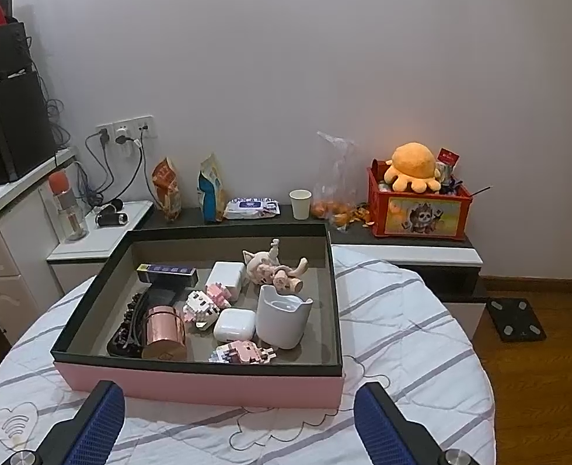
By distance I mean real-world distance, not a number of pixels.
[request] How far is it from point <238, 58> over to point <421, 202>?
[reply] 75.2cm
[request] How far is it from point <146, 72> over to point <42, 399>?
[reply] 116.8cm
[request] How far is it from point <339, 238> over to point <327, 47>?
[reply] 64.0cm
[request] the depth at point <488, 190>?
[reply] 127.3cm
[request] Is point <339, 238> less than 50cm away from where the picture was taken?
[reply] No
